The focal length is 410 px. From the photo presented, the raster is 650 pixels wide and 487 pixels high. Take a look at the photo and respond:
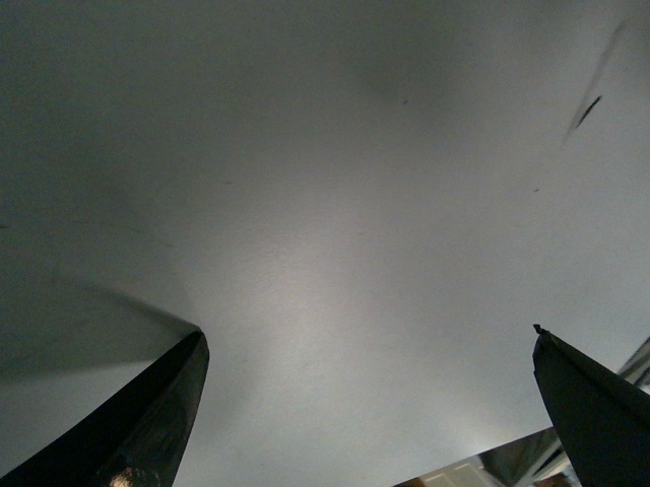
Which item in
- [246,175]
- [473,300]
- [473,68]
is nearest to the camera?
[246,175]

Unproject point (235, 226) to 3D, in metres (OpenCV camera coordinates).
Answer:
(-0.020, -0.005, 0.092)

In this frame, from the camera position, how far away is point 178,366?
0.269ft

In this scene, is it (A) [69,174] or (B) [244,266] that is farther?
(B) [244,266]

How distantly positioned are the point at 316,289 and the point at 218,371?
36mm

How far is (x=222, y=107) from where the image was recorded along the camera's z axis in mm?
77

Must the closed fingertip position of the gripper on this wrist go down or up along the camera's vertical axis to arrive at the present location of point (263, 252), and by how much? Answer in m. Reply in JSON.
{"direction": "up", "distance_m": 0.021}

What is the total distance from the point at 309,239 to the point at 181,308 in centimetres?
3.6

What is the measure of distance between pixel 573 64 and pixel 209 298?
0.450 ft

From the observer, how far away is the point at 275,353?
12.3cm

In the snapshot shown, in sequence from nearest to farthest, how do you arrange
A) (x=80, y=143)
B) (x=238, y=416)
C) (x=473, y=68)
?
(x=80, y=143) → (x=473, y=68) → (x=238, y=416)

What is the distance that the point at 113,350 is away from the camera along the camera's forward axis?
0.092 m

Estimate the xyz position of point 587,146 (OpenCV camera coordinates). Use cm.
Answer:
(11.0, -4.3, 16.8)

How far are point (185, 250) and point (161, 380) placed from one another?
27mm

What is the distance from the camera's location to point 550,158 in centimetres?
15.6

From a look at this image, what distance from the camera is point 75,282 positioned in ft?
0.260

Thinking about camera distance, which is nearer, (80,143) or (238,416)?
(80,143)

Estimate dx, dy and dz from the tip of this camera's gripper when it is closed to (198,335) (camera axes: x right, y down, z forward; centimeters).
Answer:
(-3.8, -0.2, -0.9)

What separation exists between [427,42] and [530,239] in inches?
4.71

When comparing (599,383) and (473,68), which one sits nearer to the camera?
(599,383)

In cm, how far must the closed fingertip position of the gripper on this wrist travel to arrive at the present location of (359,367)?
5.8

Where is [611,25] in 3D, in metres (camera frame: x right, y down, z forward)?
(0.096, -0.074, 0.134)

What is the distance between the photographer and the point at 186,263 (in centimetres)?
9.0

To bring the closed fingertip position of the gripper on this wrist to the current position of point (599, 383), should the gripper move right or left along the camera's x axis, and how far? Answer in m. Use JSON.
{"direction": "right", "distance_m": 0.046}

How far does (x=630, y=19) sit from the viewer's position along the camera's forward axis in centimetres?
13.8

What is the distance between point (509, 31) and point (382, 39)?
45 mm

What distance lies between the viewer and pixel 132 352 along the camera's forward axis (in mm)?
95
